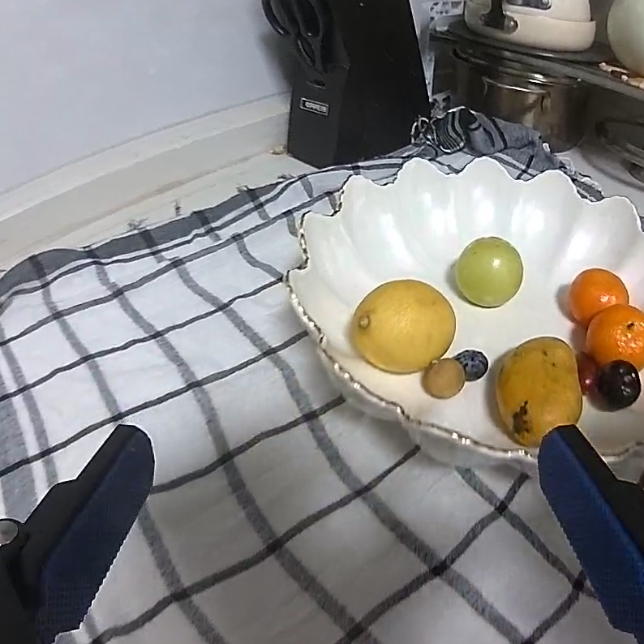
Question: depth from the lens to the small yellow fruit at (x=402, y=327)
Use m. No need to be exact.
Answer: ~0.27 m

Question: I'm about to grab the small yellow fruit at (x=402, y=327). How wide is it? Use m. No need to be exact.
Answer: ~0.05 m

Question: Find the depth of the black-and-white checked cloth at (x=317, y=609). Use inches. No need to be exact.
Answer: ~8 in

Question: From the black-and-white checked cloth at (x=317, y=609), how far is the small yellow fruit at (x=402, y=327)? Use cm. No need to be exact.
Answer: ~15 cm

